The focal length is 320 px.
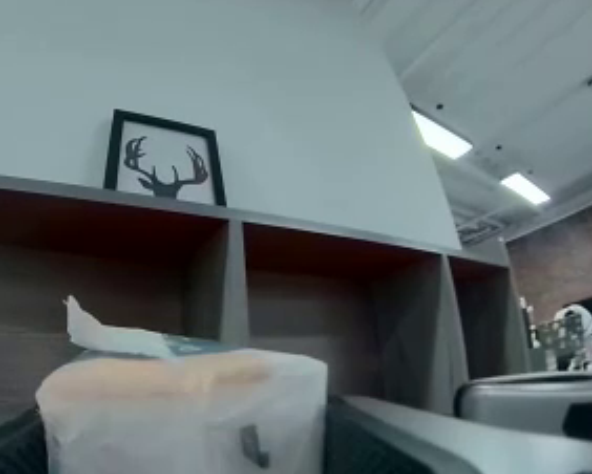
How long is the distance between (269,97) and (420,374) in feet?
1.680

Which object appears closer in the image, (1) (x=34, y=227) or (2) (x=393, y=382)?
(1) (x=34, y=227)

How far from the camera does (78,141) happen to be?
1.069 feet

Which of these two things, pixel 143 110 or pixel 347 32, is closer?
pixel 143 110

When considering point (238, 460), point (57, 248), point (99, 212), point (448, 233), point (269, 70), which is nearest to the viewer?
point (238, 460)

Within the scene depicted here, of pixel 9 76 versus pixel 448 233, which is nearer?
pixel 9 76

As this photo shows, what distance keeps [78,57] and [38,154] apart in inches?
7.86

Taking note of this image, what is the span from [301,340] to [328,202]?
0.776ft

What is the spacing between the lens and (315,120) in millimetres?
619

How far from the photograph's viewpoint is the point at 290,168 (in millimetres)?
522

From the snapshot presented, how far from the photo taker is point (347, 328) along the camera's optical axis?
46.5 cm

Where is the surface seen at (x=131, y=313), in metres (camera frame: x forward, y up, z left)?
(0.294, -0.083, 0.168)

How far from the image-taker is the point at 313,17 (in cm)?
84.6

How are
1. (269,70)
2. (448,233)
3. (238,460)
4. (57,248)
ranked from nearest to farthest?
(238,460) → (57,248) → (269,70) → (448,233)

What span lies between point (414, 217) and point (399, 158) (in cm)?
15.0

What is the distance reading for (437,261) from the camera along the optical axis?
0.437 metres

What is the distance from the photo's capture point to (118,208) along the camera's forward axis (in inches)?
8.22

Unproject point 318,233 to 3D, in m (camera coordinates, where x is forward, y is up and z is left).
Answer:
(0.314, 0.003, -0.021)

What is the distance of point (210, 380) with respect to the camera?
71 mm

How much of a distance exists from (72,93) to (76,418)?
1.503 feet

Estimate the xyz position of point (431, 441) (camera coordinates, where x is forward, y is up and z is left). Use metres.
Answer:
(0.062, -0.042, -0.031)

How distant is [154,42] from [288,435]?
60.3 centimetres

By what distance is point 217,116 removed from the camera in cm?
47.7
